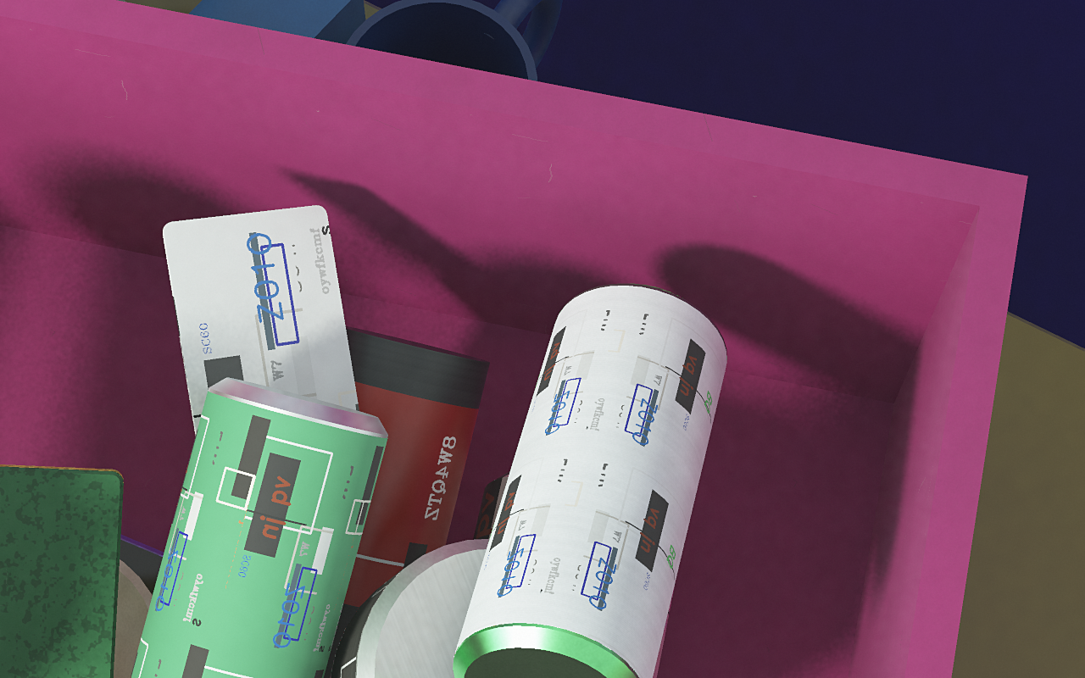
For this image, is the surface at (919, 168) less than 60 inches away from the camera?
Yes
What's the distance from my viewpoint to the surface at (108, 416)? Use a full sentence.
The camera sees the surface at (108, 416) at a depth of 33.1 inches.
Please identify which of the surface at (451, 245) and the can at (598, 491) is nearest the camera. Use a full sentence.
Of the surface at (451, 245) and the can at (598, 491), the shallower in depth is the can at (598, 491).
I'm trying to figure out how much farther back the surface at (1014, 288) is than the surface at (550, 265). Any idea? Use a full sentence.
Along the optical axis, the surface at (1014, 288) is offset behind the surface at (550, 265) by 29.2 inches.
